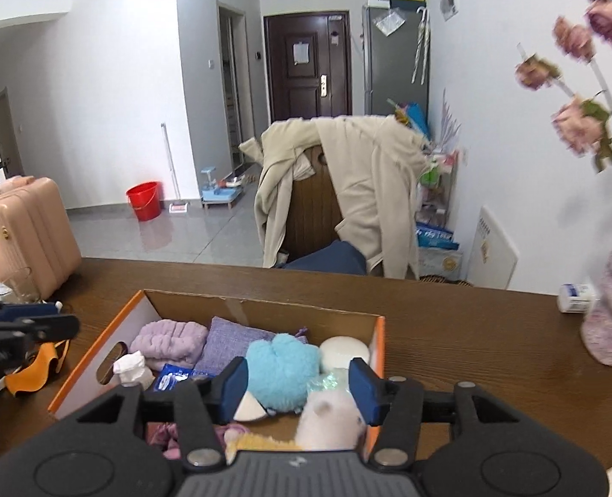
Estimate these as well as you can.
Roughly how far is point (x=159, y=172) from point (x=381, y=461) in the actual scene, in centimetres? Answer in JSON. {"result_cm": 299.8}
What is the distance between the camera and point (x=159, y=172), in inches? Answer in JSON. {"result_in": 103.3}
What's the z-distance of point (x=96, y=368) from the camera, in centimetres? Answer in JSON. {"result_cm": 29.1}
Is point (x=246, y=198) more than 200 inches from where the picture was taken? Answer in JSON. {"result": false}
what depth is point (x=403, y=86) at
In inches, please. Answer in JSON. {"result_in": 92.9}
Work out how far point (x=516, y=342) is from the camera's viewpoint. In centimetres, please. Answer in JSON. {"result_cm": 36.8}
